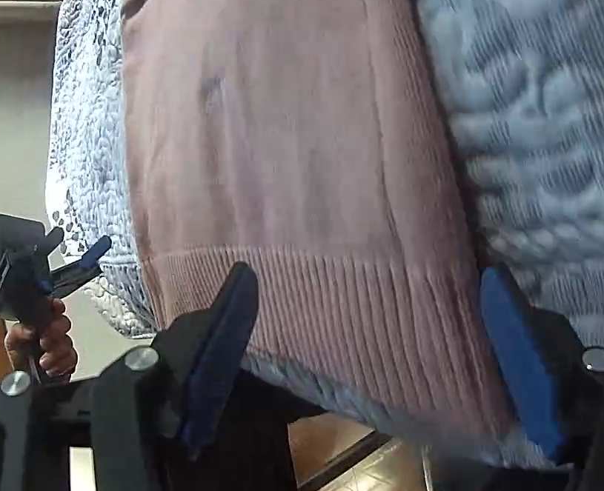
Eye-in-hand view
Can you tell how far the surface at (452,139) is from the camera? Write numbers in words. sixteen centimetres
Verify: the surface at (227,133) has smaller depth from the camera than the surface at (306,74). nope
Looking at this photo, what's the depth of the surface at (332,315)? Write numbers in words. twenty-five centimetres
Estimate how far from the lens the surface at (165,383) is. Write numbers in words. eight centimetres
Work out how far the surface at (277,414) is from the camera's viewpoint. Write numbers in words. fifty-two centimetres
